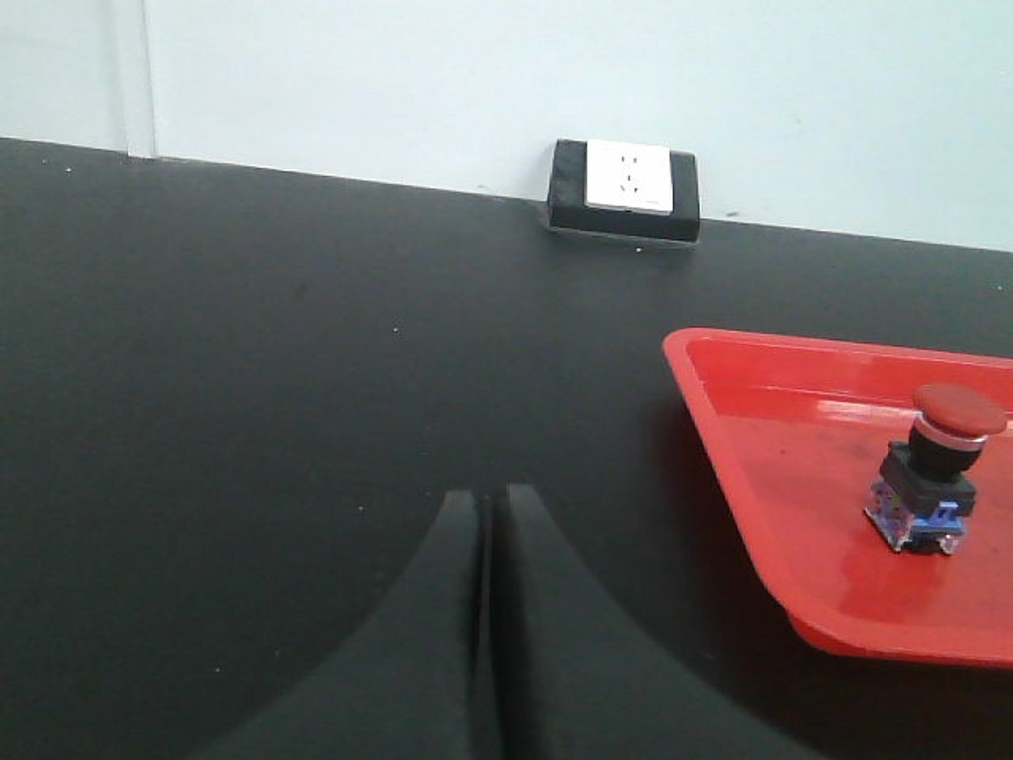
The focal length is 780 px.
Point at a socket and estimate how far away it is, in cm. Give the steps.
Location: (627, 173)
Edge pixels: (586, 172), (671, 181)
Apparent size = √((671 − 586)² + (181 − 172)²) = 85 px
Real size ≈ 8.6 cm
Depth = focal length × real size ÷ apparent size = 780 × 8.6 ÷ 85 = 78.9 cm
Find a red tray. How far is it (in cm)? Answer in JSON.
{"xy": [796, 415], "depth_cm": 48.3}
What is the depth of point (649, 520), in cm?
38.1
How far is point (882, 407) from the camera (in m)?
0.504
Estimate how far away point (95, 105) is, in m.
0.813
